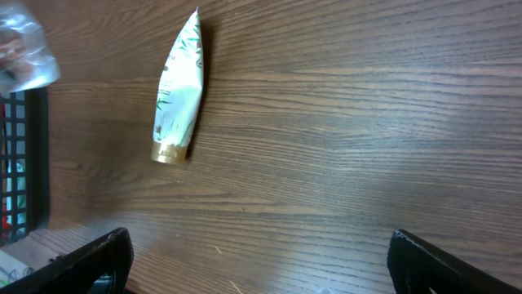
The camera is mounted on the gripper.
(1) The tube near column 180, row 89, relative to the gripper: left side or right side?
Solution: My answer: left.
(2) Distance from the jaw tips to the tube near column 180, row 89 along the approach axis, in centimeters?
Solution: The tube near column 180, row 89 is 28.6 centimeters ahead.
